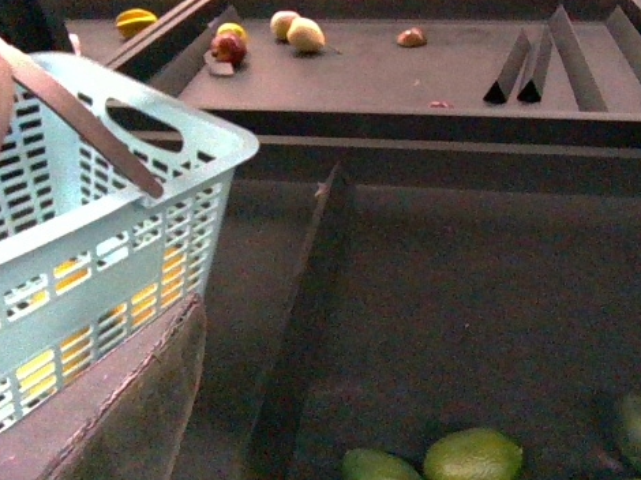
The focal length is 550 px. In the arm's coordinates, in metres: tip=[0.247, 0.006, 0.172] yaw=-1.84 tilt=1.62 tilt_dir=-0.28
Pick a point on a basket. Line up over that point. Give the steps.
Basket: at (72, 258)
Going straight down, the gripper lands: below the picture
Gap right in the picture ≈ -0.188 m
Gap up in the picture ≈ 0.178 m
Picture right, in the arm's axes = (cos(yaw), sin(yaw)) = (cos(-1.84), sin(-1.84)) = (-0.266, -0.964)
Picture up, in the arm's axes = (-sin(yaw), cos(yaw)) = (0.964, -0.266)
Move = gap right × picture right + gap up × picture up = -0.188 × (-0.266, -0.964) + 0.178 × (0.964, -0.266) = (0.222, 0.134) m
New position = tip + move = (0.247, 0.006) + (0.222, 0.134) = (0.469, 0.140) m
Distance to move = √(0.222² + 0.134²) = 0.259 m
Lined up before the move (within 0.02 m)? 0.259 ≥ 0.02, so no
